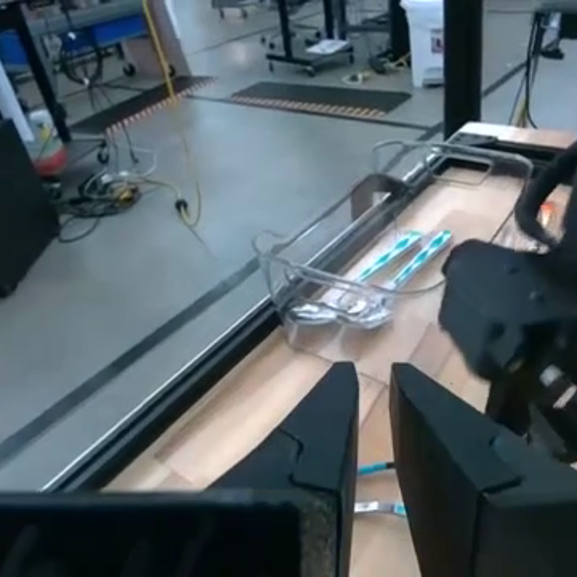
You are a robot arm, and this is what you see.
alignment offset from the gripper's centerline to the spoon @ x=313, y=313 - left 24 millimetres and down 122 millimetres
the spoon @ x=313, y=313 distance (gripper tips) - 362 millimetres
